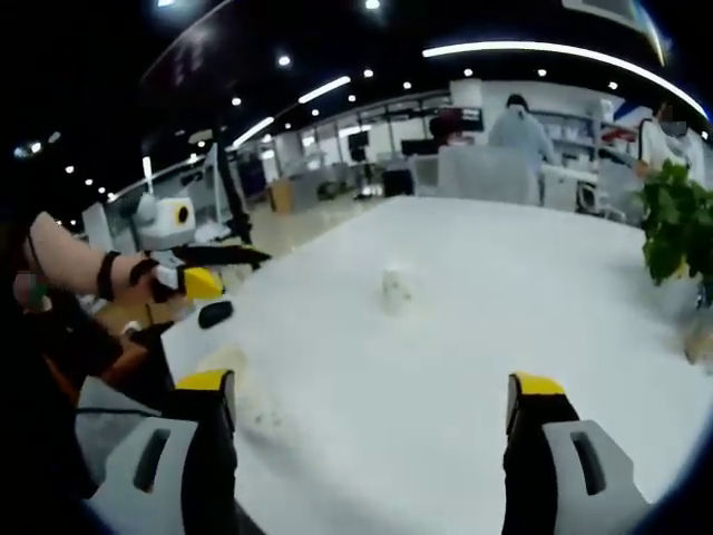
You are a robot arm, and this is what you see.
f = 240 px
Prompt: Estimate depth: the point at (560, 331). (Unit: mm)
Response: From the lens, the point at (560, 331) is about 267mm away.

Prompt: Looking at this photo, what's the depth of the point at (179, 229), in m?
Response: Seen from the camera, the point at (179, 229) lies at a depth of 0.225m.

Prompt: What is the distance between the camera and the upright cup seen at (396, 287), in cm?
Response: The camera is separated from the upright cup seen at (396, 287) by 36.0cm.

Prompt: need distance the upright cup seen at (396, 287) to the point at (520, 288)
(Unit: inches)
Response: Between the upright cup seen at (396, 287) and the point at (520, 288), the distance is 9.7in.

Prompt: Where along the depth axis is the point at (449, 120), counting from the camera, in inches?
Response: Seen from the camera, the point at (449, 120) lies at a depth of 91.4in.

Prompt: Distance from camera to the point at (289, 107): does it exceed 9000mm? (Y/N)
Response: N

